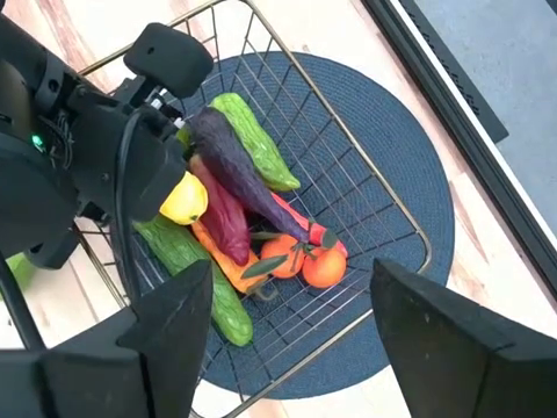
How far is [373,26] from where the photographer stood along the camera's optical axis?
0.481m

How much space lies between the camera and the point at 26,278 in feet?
1.151

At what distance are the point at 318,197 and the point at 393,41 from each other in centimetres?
22.4

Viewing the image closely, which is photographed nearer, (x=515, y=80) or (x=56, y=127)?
(x=56, y=127)

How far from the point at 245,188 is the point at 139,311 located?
0.281m

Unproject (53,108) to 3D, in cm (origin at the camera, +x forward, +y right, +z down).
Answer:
(19.6, -12.2, -5.4)

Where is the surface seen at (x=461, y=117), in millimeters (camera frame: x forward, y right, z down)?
(452, 215, -107)

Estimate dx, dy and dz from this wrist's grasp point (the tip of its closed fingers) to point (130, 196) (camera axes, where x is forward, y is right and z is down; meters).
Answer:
(0.094, -0.087, -0.026)

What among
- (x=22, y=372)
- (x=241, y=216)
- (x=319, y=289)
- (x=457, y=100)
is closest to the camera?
(x=22, y=372)

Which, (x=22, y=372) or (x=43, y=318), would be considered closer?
(x=22, y=372)

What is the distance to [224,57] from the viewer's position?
44.8 cm

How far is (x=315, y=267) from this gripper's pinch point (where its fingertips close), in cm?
26.5

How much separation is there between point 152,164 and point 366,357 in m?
0.312

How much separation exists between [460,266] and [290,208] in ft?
0.681

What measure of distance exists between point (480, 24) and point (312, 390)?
1645 mm

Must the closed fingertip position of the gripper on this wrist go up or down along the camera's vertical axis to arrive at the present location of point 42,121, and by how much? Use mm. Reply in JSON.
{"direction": "up", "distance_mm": 66}

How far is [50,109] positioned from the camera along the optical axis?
0.641 ft

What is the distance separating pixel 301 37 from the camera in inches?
18.31

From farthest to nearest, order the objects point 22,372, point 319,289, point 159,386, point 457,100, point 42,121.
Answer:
point 457,100
point 319,289
point 42,121
point 159,386
point 22,372

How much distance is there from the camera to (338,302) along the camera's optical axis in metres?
0.404

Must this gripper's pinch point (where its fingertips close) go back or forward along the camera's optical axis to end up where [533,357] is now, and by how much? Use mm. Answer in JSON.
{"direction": "back", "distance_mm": 52}

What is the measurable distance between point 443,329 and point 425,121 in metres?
0.438

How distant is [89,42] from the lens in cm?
43.1

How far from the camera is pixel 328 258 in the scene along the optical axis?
1.217ft

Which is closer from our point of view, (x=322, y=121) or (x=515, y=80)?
(x=322, y=121)

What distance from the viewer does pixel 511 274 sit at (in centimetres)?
43.9

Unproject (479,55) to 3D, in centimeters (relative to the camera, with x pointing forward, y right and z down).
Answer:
(148.9, 77.9, -59.7)
